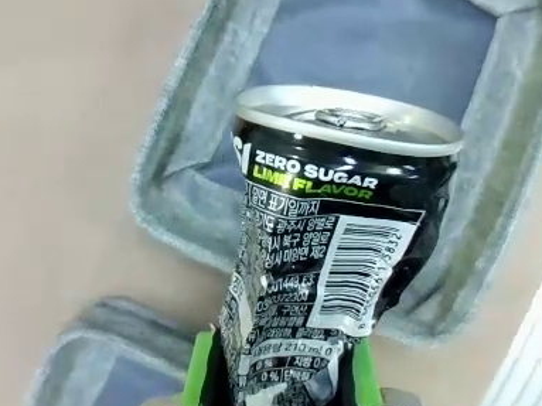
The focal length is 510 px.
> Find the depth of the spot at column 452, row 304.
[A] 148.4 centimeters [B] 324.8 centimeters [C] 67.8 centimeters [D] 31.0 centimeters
D
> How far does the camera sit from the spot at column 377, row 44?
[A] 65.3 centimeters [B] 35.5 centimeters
B
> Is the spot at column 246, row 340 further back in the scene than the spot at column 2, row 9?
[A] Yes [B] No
B
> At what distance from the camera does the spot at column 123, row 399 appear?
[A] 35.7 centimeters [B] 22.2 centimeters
A
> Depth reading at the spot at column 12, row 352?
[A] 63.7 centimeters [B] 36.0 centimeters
B
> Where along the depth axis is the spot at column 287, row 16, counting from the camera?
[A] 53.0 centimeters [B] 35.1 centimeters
B
